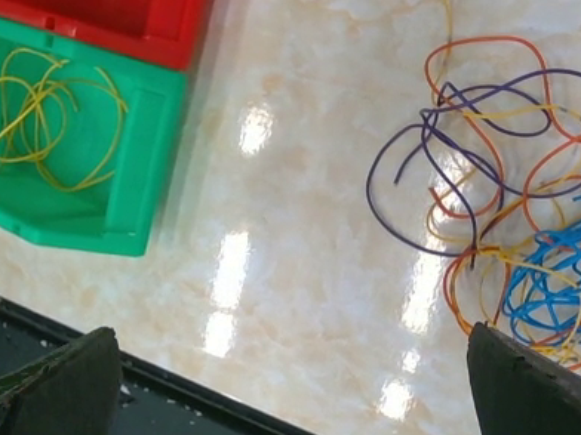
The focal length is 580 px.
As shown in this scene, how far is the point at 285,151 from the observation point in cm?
36.4

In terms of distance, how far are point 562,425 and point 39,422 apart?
90mm

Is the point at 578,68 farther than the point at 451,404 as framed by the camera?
No

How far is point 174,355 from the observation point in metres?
0.41

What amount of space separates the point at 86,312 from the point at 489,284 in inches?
11.65

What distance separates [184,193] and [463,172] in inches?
7.24

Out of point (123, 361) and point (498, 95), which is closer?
point (498, 95)

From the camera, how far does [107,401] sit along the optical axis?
5.37 inches

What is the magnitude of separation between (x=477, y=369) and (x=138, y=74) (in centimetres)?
27.5

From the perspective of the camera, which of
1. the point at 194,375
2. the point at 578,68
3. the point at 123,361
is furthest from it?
the point at 123,361

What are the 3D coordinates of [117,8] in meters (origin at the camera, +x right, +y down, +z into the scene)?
(-0.117, -0.142, 0.408)

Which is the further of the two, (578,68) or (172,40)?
(172,40)

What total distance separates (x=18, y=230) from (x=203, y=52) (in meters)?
0.16

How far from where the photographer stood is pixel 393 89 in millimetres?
333

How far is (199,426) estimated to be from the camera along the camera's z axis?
1.315 feet

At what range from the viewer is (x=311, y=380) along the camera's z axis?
36.4 centimetres

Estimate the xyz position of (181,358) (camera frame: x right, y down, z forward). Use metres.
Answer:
(-0.077, 0.100, 0.407)

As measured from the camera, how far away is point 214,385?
1.299ft

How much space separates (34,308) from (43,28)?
9.08 inches

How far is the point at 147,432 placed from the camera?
419 mm

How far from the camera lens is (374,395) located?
1.139ft

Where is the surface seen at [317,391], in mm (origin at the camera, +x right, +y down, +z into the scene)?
(17, 111, 363)

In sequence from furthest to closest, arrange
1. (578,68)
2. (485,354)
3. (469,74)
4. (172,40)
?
1. (172,40)
2. (469,74)
3. (578,68)
4. (485,354)
